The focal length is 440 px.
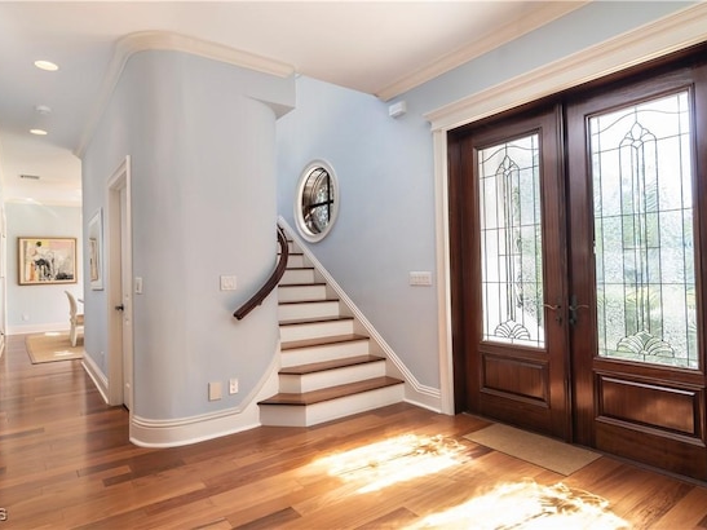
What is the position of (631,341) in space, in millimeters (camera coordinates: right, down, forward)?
(1658, 460, 2697)

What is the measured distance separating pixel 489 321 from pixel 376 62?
2.24 metres

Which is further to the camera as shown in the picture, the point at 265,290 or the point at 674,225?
the point at 265,290

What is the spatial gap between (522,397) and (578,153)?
1.74 metres

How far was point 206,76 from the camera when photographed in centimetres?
316

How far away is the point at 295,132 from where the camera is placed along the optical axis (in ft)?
19.0

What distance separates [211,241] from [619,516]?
286cm

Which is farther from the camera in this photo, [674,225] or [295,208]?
[295,208]

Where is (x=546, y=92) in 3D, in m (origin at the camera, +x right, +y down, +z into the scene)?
(1.25, -1.12, 2.91)

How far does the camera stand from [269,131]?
3516 millimetres

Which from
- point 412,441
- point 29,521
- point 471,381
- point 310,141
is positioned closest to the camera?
point 29,521

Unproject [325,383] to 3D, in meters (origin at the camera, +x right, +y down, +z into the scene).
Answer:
(-0.24, 1.00, 3.68)

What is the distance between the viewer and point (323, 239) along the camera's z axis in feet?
16.8

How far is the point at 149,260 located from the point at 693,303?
334cm

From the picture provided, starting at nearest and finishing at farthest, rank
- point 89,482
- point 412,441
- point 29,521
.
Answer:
point 29,521
point 89,482
point 412,441

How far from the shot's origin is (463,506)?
2.21 metres

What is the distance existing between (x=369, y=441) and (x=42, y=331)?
29.7ft

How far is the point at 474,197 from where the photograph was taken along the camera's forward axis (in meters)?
3.53

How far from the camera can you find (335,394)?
3528mm

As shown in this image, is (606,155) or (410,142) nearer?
(606,155)

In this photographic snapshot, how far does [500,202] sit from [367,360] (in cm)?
182

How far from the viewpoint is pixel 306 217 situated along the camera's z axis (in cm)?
564

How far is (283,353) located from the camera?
3.69 m
